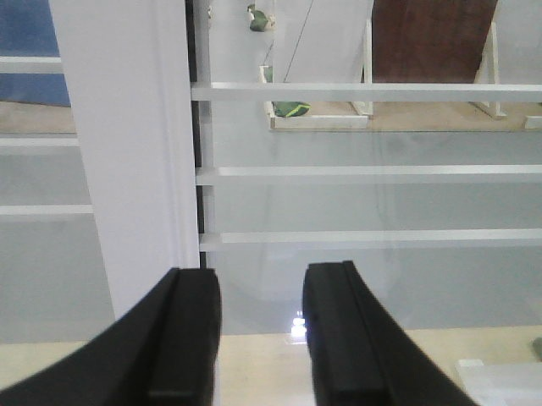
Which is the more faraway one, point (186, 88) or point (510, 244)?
point (510, 244)
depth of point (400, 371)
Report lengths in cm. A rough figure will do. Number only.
7
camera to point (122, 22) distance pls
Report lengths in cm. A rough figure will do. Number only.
27
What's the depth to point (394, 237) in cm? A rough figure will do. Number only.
39
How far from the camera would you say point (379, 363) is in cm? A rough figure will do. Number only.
7
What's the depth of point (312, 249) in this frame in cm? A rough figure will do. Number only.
40
